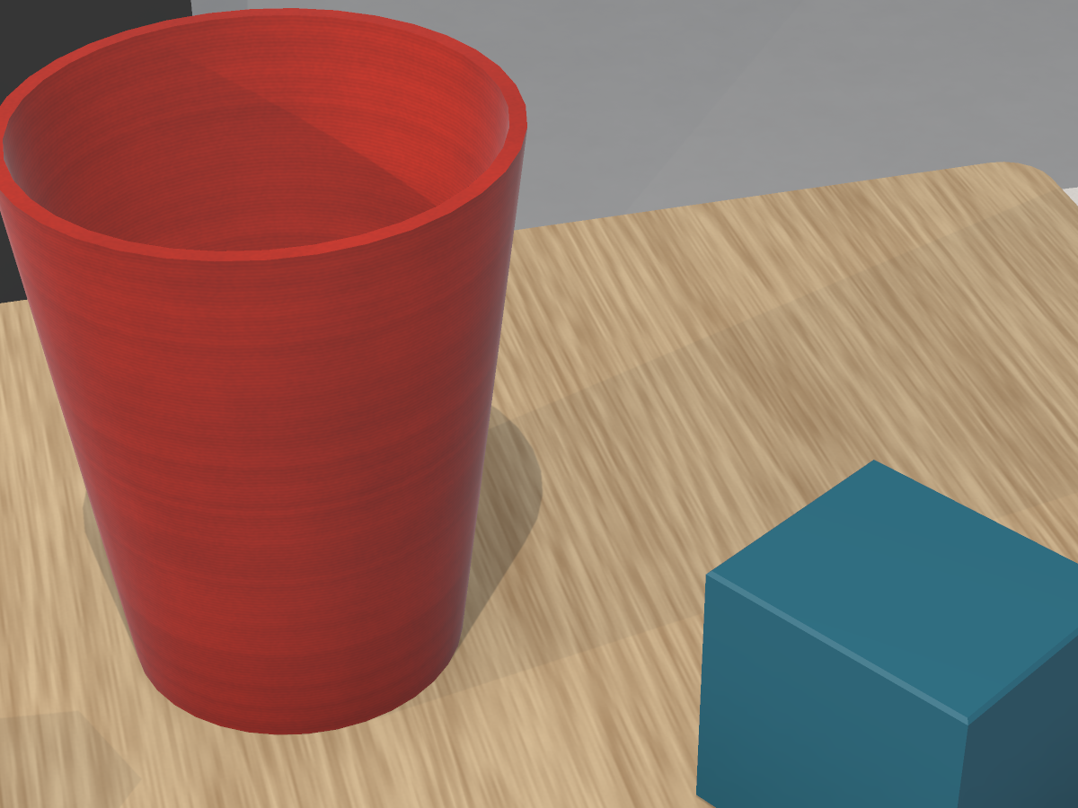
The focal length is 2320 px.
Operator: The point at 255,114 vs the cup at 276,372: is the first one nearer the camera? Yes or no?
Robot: no
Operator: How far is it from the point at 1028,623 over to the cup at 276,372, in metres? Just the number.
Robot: 0.126
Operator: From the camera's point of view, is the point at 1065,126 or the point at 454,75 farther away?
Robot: point at 1065,126
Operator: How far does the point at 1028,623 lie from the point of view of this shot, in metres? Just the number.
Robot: 0.370
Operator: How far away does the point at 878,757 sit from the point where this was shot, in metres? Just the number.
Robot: 0.370
